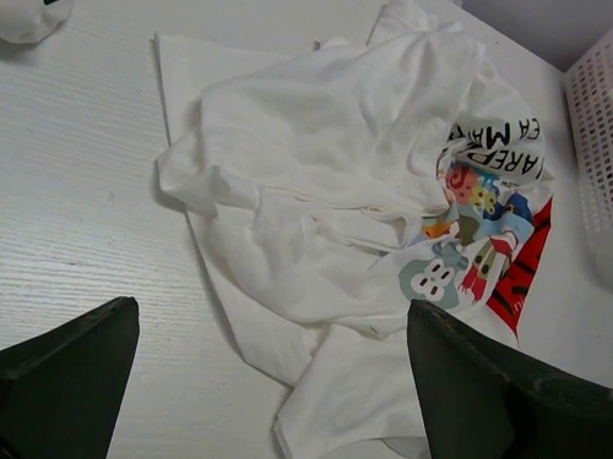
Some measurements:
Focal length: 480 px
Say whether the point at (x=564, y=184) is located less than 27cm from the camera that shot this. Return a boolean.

false

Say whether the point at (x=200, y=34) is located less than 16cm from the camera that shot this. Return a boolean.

false

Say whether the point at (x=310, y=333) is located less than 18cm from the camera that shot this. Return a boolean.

false

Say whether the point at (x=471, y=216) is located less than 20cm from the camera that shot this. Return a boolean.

false

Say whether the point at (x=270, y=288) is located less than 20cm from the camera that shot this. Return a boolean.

false

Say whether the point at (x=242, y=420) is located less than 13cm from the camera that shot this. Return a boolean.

false

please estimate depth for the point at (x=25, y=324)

approximately 26.2cm

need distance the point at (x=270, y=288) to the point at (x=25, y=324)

approximately 15.2cm

